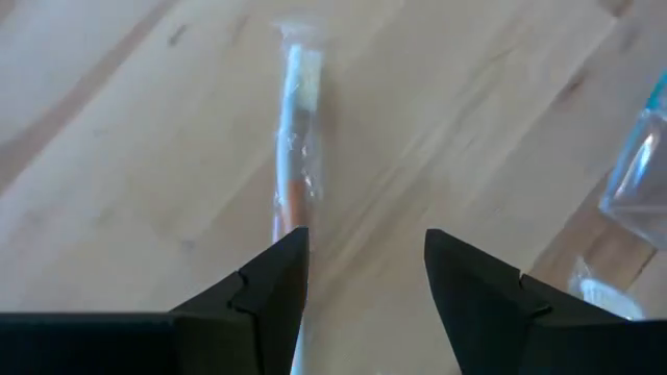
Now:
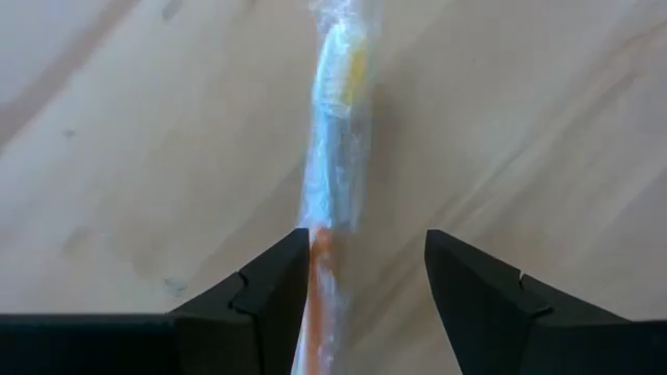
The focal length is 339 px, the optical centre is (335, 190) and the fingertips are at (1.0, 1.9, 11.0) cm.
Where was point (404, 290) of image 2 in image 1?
[354, 234]
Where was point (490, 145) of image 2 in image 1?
[409, 128]
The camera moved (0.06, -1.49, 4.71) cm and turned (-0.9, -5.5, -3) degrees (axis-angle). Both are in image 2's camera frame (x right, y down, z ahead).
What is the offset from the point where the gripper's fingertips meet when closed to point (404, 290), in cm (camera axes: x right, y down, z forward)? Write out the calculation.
Match in image 1: (354, 234)
Lens distortion: small
Without the rotation = (354, 234) rotated by (0.9, 5.5, 3) degrees = (385, 231)
Disparity in y = 231 - 290 = -59 px
Pixels from centre = 231 - 190 = 41 px
Depth = (focal length × move down - pixels from centre × move ahead) / disparity = (339 × (-1.49) - 41 × 4.71) / (-59) = (-505.11 - 193.11) / (-59) = -698.22 / (-59) = 11.8 cm
Right of the camera = (x - centre x) × depth / focal length = (404 - 335) × 11.8 / 339 = 2.4 cm
Down from the camera = (y - centre y) × depth / focal length = (290 - 190) × 11.8 / 339 = 3.5 cm
From the fingertips = (right, down, depth) - fingertips = (2.4, 3.5, 11.8) - (1.0, 1.9, 11.0) = (1.4, 1.6, 0.8) cm
If I closed now, would that point be between the fingertips? maybe
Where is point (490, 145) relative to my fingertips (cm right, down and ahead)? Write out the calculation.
Match in image 1: (409, 128)
Lens distortion: small
Without the rotation = (409, 128) rotated by (0.9, 5.5, 3) degrees = (448, 126)
Disparity in x = 448 - 490 = -42 px
Pixels from centre = 448 - 335 = 113 px
Depth = (focal length × move right - pixels from centre × move ahead) / disparity = (339 × 0.06 - 113 × 4.71) / (-42) = (20.34 - 532.23) / (-42) = -511.89 / (-42) = 12.2 cm
Right of the camera = (x - centre x) × depth / focal length = (490 - 335) × 12.2 / 339 = 5.6 cm
Down from the camera = (y - centre y) × depth / focal length = (145 - 190) × 12.2 / 339 = -1.6 cm
From the fingertips = (right, down, depth) - fingertips = (5.6, -1.6, 12.2) - (1.0, 1.9, 11.0) = (4.6, -3.5, 1.2) cm
If I closed now, would that point be between the fingertips? no
